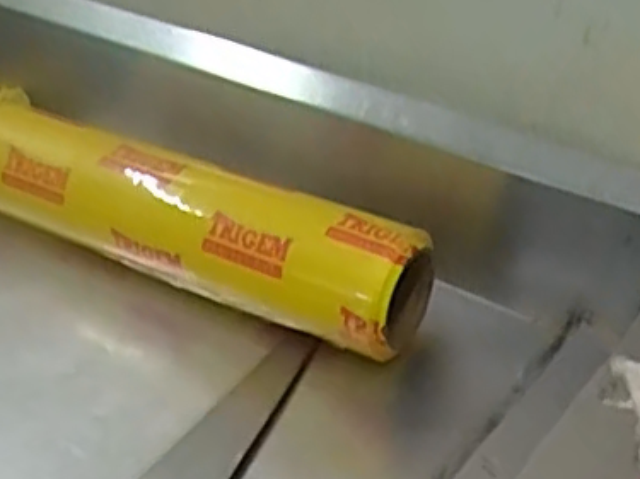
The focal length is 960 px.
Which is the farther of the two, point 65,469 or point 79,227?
point 79,227

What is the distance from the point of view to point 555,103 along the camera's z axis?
2.649ft

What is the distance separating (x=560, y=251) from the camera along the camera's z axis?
0.772 meters

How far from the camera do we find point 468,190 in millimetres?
851

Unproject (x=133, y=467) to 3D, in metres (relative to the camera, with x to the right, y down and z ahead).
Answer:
(-0.124, 0.153, 0.645)

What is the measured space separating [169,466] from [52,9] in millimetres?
443

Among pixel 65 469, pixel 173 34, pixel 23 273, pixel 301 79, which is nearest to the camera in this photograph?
pixel 65 469

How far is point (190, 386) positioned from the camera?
0.738 metres

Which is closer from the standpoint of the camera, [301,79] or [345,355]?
[345,355]

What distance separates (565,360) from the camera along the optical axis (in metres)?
0.733

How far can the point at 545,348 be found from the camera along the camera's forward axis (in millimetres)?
771

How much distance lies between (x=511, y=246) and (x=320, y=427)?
23.6 cm

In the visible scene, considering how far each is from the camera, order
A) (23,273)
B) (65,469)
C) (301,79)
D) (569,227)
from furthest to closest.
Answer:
1. (301,79)
2. (23,273)
3. (569,227)
4. (65,469)

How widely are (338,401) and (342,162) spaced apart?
0.294 metres

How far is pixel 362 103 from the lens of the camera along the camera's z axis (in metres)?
0.851

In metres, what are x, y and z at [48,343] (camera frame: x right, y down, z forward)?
(-0.214, 0.082, 0.765)

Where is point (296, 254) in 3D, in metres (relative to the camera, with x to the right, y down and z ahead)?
(-0.018, 0.012, 0.736)

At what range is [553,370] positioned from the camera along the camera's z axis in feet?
2.361

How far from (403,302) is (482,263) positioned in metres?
0.116

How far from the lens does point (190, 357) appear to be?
2.557 ft

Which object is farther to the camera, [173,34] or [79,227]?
[173,34]

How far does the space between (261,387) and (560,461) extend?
0.248 meters

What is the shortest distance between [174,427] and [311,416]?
0.327ft
